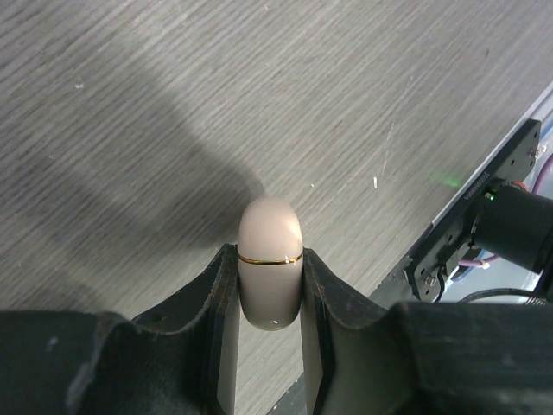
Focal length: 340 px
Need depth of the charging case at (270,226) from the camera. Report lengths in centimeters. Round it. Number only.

11

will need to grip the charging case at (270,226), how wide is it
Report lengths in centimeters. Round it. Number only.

2

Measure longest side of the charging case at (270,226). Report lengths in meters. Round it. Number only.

0.05

